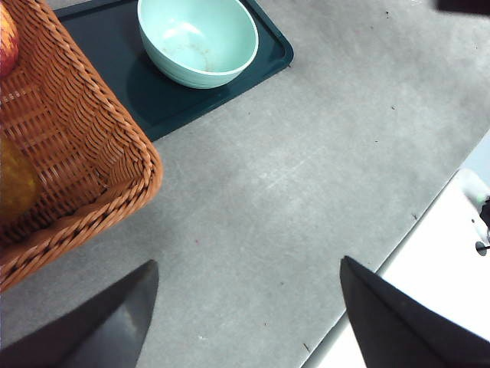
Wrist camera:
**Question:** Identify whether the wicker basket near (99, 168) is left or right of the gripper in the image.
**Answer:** For the wicker basket near (99, 168), it's left.

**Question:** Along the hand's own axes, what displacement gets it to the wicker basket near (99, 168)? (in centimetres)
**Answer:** It's 13.0 centimetres to the left, 2.0 centimetres down and 17.9 centimetres forward in the gripper's frame.

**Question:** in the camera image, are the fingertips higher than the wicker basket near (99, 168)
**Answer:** No.

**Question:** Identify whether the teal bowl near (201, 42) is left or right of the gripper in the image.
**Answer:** For the teal bowl near (201, 42), it's left.

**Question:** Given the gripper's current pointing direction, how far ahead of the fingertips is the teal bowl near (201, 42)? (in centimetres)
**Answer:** 33.1 centimetres or so.

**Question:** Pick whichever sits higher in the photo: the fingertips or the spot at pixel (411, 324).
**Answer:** The fingertips are higher in the photo.

